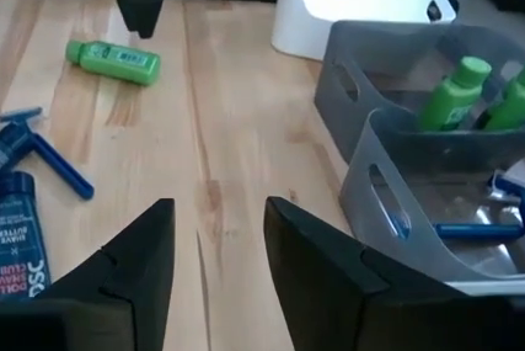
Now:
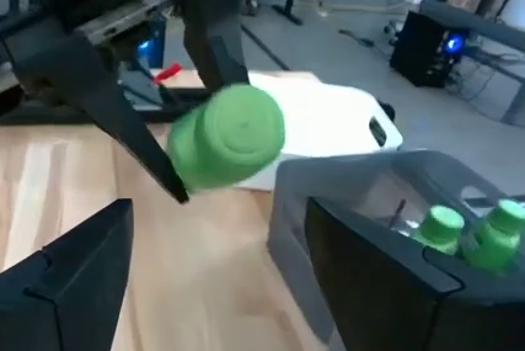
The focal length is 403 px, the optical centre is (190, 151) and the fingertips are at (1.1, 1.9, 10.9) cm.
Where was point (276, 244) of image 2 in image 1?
[322, 94]
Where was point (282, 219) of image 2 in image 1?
[330, 72]
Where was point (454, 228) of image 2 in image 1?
[480, 73]
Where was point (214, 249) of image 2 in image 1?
[268, 97]
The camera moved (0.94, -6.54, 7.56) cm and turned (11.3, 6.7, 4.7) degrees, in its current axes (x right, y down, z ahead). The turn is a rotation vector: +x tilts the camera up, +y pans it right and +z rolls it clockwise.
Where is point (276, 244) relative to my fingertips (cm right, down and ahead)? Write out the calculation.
In image 1: (322, 94)
Lens distortion: small
With the camera's turn undone = (322, 94) rotated by (-11.3, -6.7, -4.7) degrees = (269, 166)
Shift in y = 166 - 244 = -78 px
Pixels from centre = 166 - 151 = 15 px
Depth = (focal length × move down - pixels from centre × move ahead) / shift = (403 × (-6.54) - 15 × 7.56) / (-78) = (-2635.62 - 113.4) / (-78) = -2749.02 / (-78) = 35.2 cm
Right of the camera = (x - centre x) × depth / focal length = (276 - 190) × 35.2 / 403 = 7.5 cm
Down from the camera = (y - centre y) × depth / focal length = (244 - 151) × 35.2 / 403 = 8.1 cm
From the fingertips = (right, down, depth) - fingertips = (7.5, 8.1, 35.2) - (1.1, 1.9, 10.9) = (6.4, 6.2, 24.3) cm
If I closed now, would that point be between the fingertips? no
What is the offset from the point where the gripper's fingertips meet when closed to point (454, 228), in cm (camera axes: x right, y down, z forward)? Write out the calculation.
In image 1: (480, 73)
Lens distortion: small
With the camera's turn undone = (480, 73) rotated by (-11.3, -6.7, -4.7) degrees = (405, 137)
Shift in y = 137 - 228 = -91 px
Pixels from centre = 137 - 151 = -14 px
Depth = (focal length × move down - pixels from centre × move ahead) / shift = (403 × (-6.54) - (-14) × 7.56) / (-91) = (-2635.62 - (-105.84)) / (-91) = -2529.78 / (-91) = 27.8 cm
Right of the camera ≈ 18.5 cm
Down from the camera ≈ 5.4 cm
From the fingertips = (right, down, depth) - fingertips = (18.5, 5.4, 27.8) - (1.1, 1.9, 10.9) = (17.4, 3.5, 16.9) cm
If I closed now, would that point be between the fingertips? no
